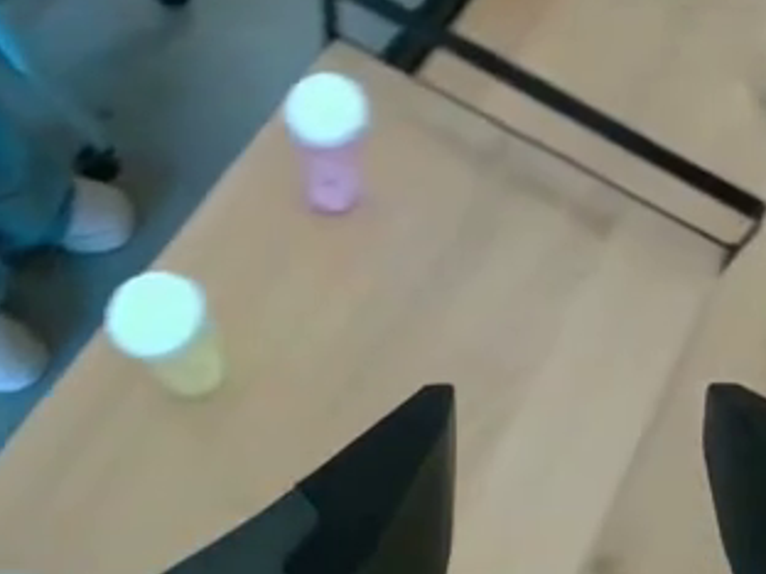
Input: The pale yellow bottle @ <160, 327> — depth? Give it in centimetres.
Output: Maybe 23.0 cm.
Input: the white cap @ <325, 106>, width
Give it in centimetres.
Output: Just about 2.7 cm.
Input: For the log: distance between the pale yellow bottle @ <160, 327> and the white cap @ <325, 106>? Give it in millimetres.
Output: About 91 mm apart.
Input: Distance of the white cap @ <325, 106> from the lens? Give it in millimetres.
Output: That's 267 mm.
